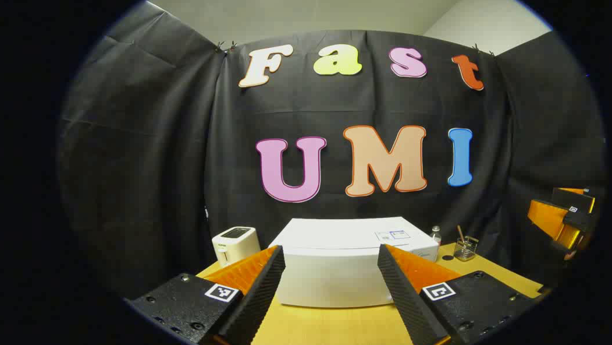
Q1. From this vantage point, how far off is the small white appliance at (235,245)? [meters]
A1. 0.570

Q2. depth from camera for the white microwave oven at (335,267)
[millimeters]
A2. 351

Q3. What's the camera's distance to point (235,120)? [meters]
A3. 0.808

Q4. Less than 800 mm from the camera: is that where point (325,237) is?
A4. Yes.

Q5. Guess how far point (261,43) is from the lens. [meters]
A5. 0.801

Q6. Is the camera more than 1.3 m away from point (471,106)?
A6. No.

